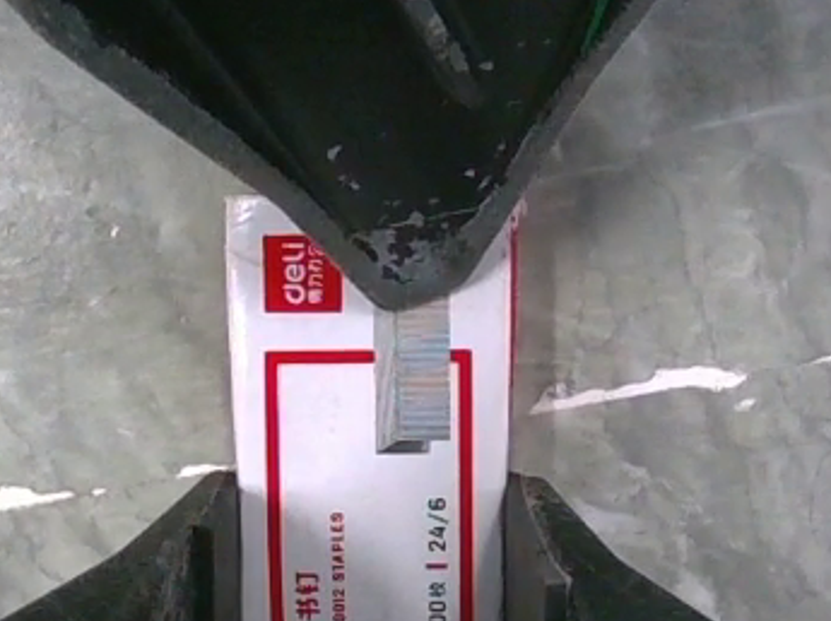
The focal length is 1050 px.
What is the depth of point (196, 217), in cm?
14.9
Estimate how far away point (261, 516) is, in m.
0.139
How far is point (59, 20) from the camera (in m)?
0.076
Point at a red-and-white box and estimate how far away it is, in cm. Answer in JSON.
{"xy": [369, 528], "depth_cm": 13.9}
